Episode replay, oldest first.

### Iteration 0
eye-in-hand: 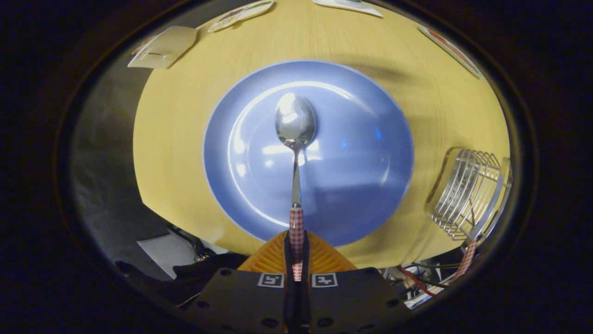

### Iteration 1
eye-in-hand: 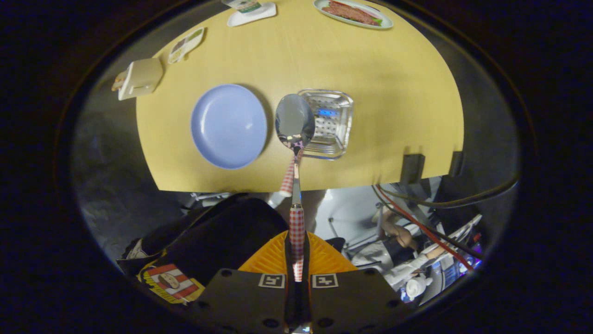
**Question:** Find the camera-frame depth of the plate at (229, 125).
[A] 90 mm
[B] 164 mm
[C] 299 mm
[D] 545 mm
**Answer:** [C]

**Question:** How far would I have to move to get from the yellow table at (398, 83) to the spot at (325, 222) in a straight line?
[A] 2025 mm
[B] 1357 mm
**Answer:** [B]

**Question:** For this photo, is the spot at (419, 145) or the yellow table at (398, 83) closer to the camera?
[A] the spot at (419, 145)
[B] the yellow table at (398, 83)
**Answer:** [B]

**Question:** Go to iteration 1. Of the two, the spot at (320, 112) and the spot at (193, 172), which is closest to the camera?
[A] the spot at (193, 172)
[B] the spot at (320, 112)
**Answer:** [B]

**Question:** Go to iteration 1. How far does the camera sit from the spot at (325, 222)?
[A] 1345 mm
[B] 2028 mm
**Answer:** [A]

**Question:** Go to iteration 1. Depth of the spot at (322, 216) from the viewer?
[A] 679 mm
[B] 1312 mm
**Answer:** [B]

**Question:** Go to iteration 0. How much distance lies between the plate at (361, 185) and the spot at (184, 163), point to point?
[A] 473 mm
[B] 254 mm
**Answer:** [B]

